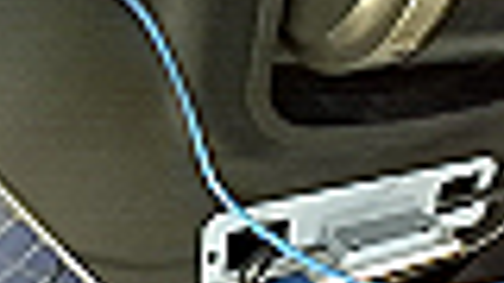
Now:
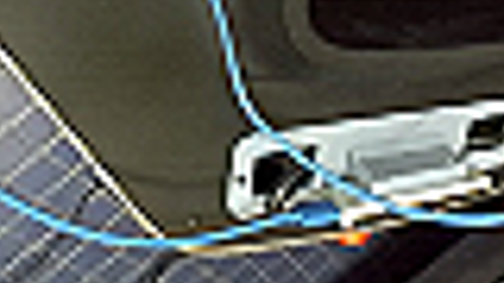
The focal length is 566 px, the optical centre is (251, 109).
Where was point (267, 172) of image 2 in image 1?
[242, 247]
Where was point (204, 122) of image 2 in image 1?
[173, 205]
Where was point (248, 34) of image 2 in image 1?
[214, 119]
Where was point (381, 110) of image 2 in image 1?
[349, 179]
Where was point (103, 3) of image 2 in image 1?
[67, 98]
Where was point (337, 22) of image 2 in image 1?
[299, 104]
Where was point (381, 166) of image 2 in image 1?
[352, 236]
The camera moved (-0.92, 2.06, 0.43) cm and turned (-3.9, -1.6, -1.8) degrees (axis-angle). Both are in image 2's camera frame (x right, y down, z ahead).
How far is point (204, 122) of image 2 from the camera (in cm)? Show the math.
Same point in image 1: (173, 205)
Lens distortion: small
With the camera's turn undone = (173, 205) rotated by (3.9, 1.6, 1.8) degrees = (187, 163)
Disparity in y = 163 - 122 = 41 px
Pixels from centre = 163 - 109 = 54 px
Depth = (focal length · move down - pixels from centre · move ahead) / disparity = (566 · 2.06 - 54 · 0.43) / 41 = (1165.96 - 23.22) / 41 = 1142.74 / 41 = 27.9 cm
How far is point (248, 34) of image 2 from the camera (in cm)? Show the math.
Same point in image 1: (214, 119)
Lens distortion: small
With the camera's turn undone = (214, 119) rotated by (3.9, 1.6, 1.8) degrees = (230, 80)
Disparity in y = 80 - 34 = 46 px
Pixels from centre = 80 - 109 = -29 px
Depth = (focal length · move down - pixels from centre · move ahead) / disparity = (566 · 2.06 - (-29) · 0.43) / 46 = (1165.96 - (-12.47)) / 46 = 1178.43 / 46 = 25.6 cm
